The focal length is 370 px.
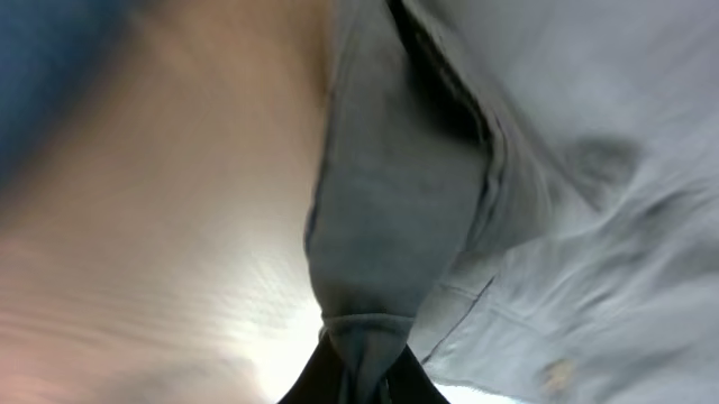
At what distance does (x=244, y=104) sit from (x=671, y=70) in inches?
10.54

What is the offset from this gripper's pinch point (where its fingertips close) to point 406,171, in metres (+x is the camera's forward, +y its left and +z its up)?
(0.125, -0.027, 0.053)

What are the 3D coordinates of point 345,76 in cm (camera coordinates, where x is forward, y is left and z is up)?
(21.0, 1.0, 7.2)

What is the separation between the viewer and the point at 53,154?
199 millimetres

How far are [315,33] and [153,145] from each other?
4.37 inches

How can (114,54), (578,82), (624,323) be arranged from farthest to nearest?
(624,323) → (578,82) → (114,54)

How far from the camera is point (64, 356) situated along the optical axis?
213mm

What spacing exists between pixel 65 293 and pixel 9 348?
1.77 inches

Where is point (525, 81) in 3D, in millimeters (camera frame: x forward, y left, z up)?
(227, -101, 76)

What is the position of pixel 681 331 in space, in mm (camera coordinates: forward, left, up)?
(259, -228, -93)

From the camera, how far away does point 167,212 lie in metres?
0.209

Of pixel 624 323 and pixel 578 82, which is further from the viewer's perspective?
pixel 624 323

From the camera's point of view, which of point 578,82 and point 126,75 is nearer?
point 126,75

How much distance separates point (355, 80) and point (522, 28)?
10.7cm

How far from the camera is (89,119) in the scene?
0.651ft

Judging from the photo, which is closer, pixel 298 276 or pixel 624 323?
pixel 298 276

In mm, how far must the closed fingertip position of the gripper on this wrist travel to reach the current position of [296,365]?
156

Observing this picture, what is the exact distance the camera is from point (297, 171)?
214mm

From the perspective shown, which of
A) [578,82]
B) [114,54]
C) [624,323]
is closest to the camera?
[114,54]

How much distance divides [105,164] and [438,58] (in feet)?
0.654

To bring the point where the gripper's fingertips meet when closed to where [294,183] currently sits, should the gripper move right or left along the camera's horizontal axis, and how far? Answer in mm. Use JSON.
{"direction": "left", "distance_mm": 39}

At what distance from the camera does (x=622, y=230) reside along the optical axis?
24.4 cm

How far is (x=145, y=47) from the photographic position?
19.7cm

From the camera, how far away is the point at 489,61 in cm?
22.1

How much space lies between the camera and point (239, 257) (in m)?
0.217

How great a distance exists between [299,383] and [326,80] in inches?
7.05

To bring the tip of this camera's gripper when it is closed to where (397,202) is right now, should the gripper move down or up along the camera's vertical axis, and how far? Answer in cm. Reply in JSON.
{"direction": "up", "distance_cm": 3.4}
